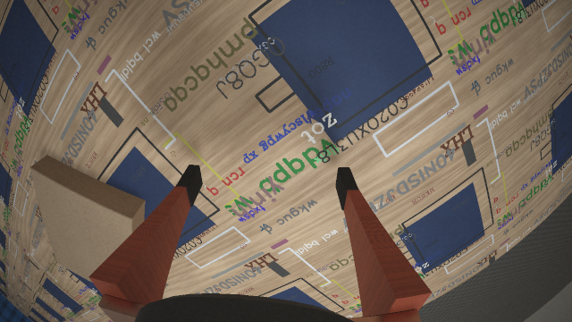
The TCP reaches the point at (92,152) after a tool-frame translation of 6.0 inches left, 0.3 inches up and 0.8 inches forward.
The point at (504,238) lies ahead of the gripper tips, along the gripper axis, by 0.6 inches.
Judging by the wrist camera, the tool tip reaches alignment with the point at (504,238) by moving down.
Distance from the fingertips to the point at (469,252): 10.1 inches.
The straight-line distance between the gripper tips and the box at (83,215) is 6.7 inches.
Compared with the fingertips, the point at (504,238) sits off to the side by 11.1 inches right.
